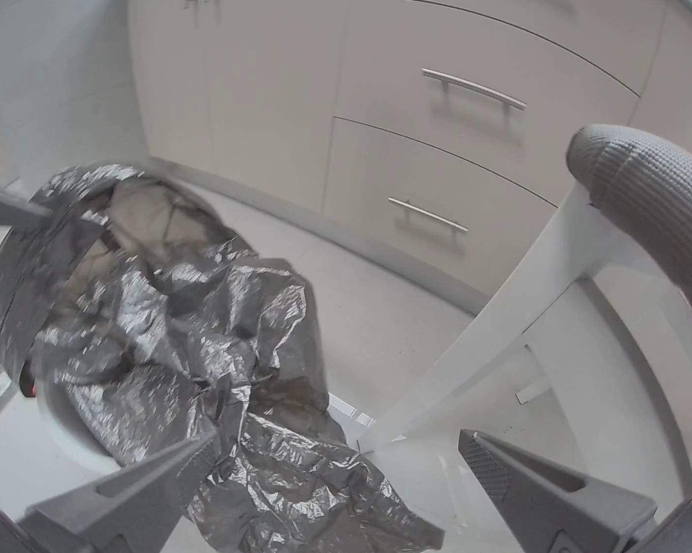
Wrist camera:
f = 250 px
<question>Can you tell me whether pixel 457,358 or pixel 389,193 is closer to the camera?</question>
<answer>Pixel 457,358</answer>
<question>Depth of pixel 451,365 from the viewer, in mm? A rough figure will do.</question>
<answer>159 millimetres</answer>
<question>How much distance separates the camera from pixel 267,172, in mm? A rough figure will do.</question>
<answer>601 millimetres</answer>
